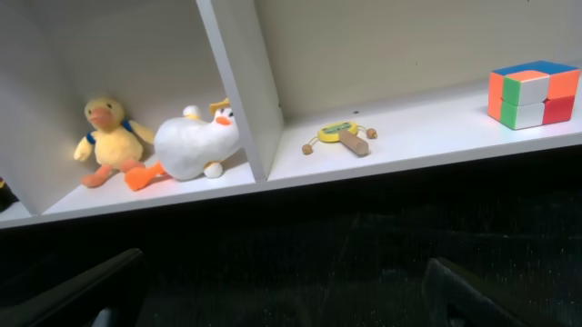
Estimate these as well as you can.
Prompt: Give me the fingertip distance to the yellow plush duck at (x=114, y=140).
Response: 425mm.

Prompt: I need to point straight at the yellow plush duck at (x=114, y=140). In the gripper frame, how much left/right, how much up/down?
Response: 262mm to the left, 97mm down.

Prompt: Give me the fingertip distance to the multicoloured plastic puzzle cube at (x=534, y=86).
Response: 306mm.

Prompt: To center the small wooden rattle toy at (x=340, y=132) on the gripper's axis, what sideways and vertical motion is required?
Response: 57mm to the right, 62mm down.

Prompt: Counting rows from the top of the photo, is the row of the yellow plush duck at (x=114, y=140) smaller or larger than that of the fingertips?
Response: Smaller.

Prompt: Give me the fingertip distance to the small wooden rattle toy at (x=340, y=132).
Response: 282mm.

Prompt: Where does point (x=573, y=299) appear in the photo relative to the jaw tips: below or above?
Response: Below.

